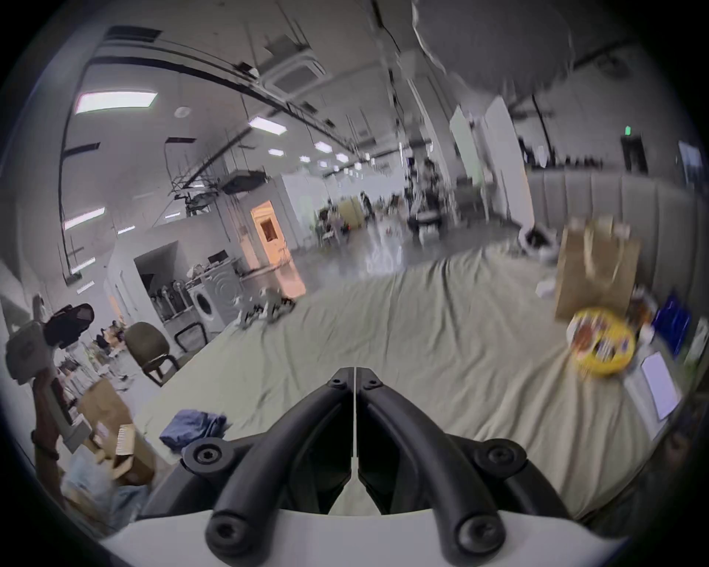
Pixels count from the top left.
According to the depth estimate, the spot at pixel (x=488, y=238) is 8 ft from the camera.
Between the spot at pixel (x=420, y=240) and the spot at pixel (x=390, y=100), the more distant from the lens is the spot at pixel (x=390, y=100).
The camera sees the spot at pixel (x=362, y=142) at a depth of 21 ft.
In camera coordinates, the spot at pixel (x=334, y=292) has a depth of 4 ft.
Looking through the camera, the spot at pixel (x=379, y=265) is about 10 ft away.
